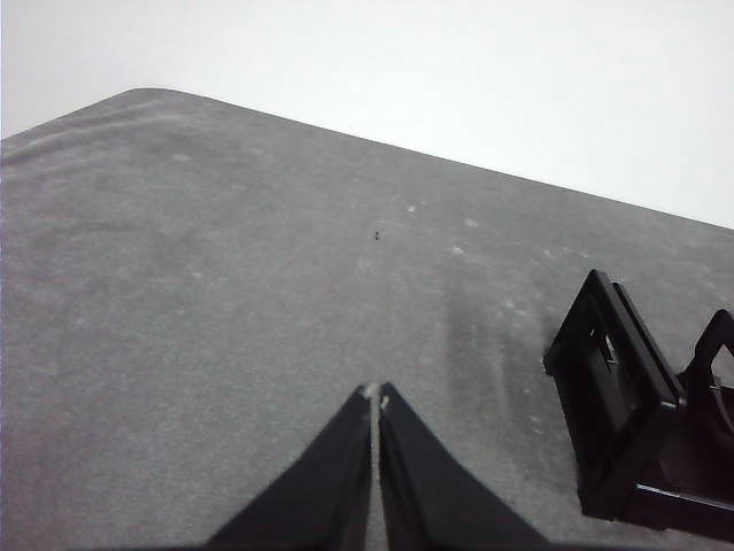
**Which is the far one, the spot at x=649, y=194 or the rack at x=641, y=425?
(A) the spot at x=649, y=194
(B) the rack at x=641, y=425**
(A)

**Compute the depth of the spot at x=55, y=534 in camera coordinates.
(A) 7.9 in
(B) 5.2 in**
(A)

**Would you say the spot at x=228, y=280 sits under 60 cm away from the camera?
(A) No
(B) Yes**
(B)

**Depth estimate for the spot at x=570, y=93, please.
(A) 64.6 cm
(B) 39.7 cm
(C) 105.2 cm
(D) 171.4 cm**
(A)

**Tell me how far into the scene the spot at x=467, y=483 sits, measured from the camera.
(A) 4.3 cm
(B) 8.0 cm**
(B)

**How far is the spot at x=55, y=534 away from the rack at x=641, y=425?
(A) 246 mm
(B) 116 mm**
(A)

